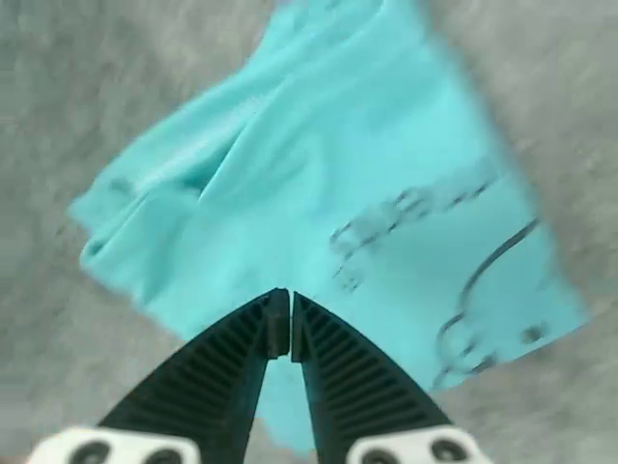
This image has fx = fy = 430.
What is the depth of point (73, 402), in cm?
22.4
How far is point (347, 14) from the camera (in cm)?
15.2
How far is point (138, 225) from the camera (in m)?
0.179
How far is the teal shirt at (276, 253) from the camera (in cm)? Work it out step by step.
Actual size: about 16.6 cm
Endpoints: (158, 321), (495, 129)
Size in the image = sqrt((495 - 158)^2 + (321 - 129)^2) = 388 px
Depth = focal length * actual size / size in the image = 430 * 16.6 / 388 = 18.4 cm
